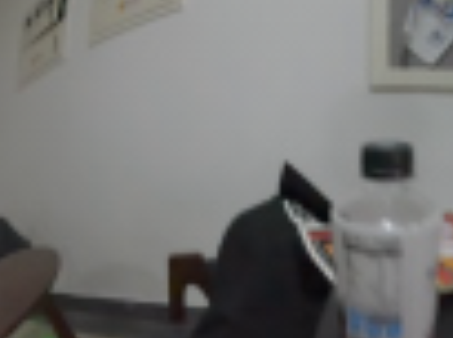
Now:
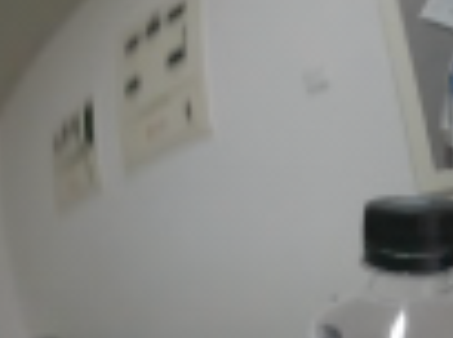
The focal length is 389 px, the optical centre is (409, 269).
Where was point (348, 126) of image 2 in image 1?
[315, 15]
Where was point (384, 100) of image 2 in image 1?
out of view
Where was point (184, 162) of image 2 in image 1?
[149, 35]
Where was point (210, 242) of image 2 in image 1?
[162, 112]
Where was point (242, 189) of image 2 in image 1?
[201, 62]
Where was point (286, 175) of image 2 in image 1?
[246, 53]
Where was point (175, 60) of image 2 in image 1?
out of view
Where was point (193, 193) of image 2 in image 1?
[152, 65]
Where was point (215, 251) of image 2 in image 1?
[165, 121]
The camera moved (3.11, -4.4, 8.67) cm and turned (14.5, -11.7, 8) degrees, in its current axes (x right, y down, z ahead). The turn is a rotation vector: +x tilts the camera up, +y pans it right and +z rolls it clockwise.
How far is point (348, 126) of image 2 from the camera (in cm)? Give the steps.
Same point in image 1: (315, 15)
Lens distortion: too large to triangulate
Depth by eye ≈ 117.4 cm
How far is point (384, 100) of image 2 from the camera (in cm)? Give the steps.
Same point in image 1: out of view, so can't triangulate
Depth by eye ≈ 113.8 cm
